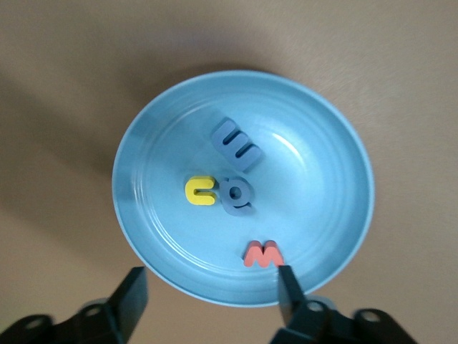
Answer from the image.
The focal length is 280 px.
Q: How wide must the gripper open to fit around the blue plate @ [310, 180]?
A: ~0.195 m
